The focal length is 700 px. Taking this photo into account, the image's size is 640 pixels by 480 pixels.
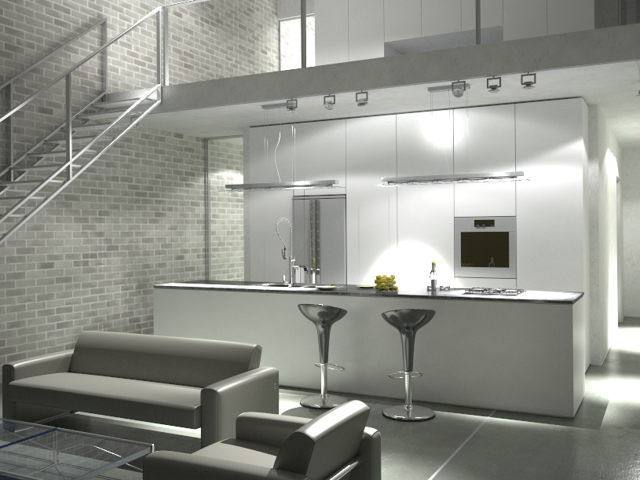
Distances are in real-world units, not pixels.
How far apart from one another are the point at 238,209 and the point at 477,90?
4306 millimetres

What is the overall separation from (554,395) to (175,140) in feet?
20.6

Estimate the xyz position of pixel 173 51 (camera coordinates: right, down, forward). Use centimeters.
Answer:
(-209, -269, 982)

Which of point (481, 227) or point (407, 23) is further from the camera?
point (407, 23)

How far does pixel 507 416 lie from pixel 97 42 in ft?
20.9

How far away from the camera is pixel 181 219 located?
10.0 metres

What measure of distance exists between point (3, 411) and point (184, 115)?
4211mm

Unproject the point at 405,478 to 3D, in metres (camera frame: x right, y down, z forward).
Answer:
(0.54, 1.51, 4.45)

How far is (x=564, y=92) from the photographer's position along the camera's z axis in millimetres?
7345

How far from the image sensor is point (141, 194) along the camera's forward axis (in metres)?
9.22

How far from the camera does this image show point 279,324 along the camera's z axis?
278 inches

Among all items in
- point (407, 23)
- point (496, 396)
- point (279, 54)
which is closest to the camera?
point (496, 396)

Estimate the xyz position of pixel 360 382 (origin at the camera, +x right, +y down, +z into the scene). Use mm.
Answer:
(380, 1361, 6672)

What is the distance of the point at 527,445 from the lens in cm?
516

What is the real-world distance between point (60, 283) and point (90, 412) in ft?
10.9

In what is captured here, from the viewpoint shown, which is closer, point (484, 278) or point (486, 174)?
point (486, 174)

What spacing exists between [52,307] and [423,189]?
14.8 feet

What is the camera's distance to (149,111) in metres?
7.97

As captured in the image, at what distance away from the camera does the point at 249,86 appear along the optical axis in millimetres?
7634

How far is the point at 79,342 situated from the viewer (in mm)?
6002

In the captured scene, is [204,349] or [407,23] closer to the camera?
[204,349]

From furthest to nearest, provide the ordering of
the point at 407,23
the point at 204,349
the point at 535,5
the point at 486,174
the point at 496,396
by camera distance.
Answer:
the point at 407,23, the point at 535,5, the point at 486,174, the point at 496,396, the point at 204,349

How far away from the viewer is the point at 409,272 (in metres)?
8.43
